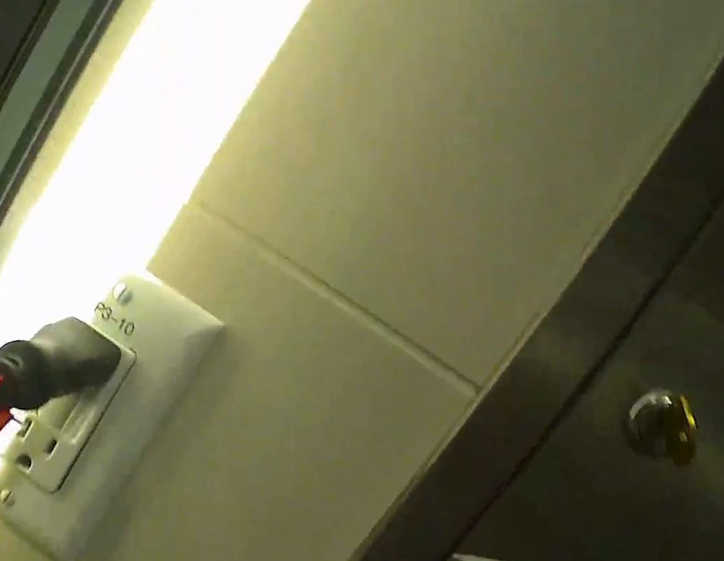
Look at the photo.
**Question:** Estimate the distance between the camera and the outlet at [103, 421].
**Answer:** Depth: 20.7 centimetres.

**Question:** How far back from the lens is the round lock at [657, 426]?
**Answer:** 20.6 centimetres.

**Question:** camera to the spot at pixel [578, 507] distance pls
**Answer:** The camera is 20.9 centimetres from the spot at pixel [578, 507].

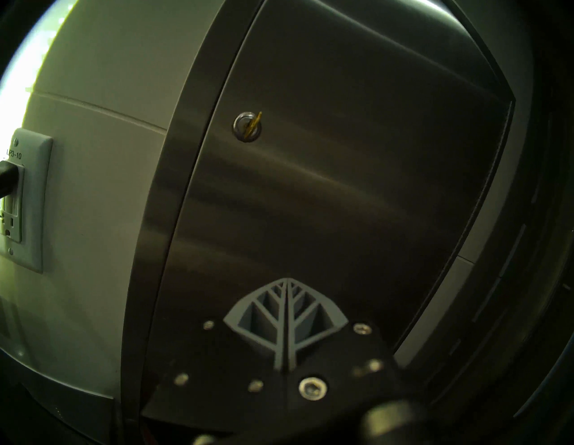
**Question:** Estimate the distance between the camera and the spot at pixel [267, 56].
**Answer:** Depth: 14.4 centimetres.

**Question:** How far back from the lens is the spot at pixel [183, 167]?
**Answer:** 14.9 centimetres.

**Question:** camera to the spot at pixel [147, 184] distance pls
**Answer:** The camera is 14.7 centimetres from the spot at pixel [147, 184].

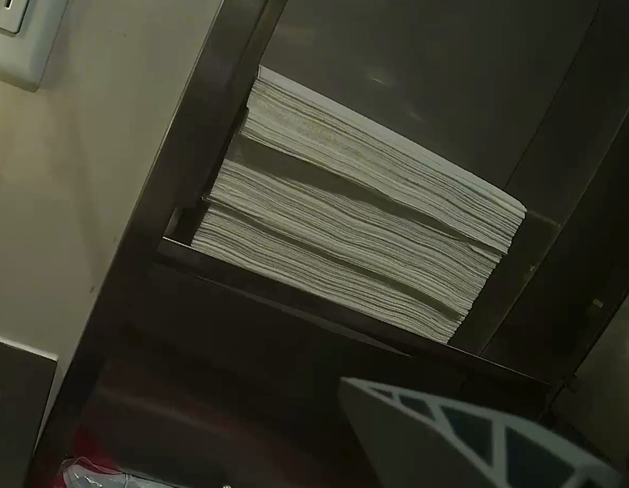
**Question:** Estimate the distance between the camera and the spot at pixel [508, 165].
**Answer:** Depth: 47.5 centimetres.

**Question:** How far back from the lens is the spot at pixel [52, 89]?
**Answer:** 28.4 centimetres.

**Question:** camera to the spot at pixel [190, 473] distance pls
**Answer:** The camera is 51.9 centimetres from the spot at pixel [190, 473].

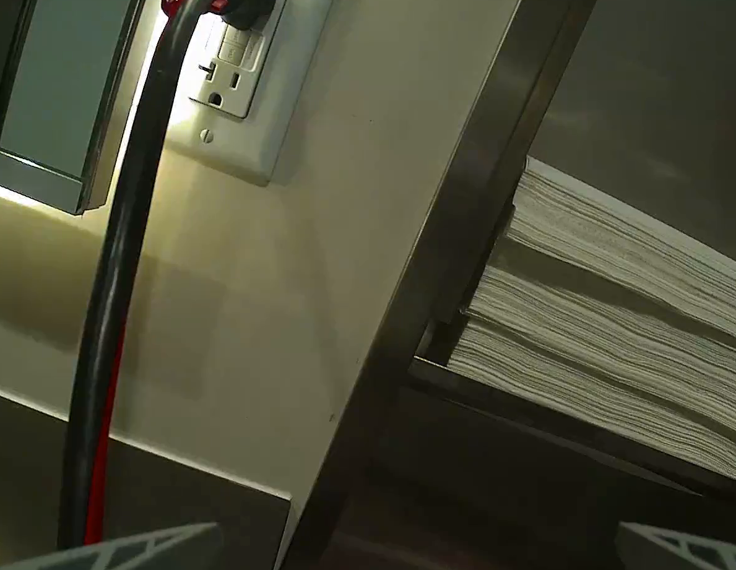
**Question:** Estimate the distance between the camera and the spot at pixel [570, 562].
**Answer:** Depth: 47.0 centimetres.

**Question:** How far back from the lens is the spot at pixel [200, 3]?
**Answer:** 23.1 centimetres.

**Question:** camera to the spot at pixel [150, 339] distance pls
**Answer:** The camera is 35.3 centimetres from the spot at pixel [150, 339].

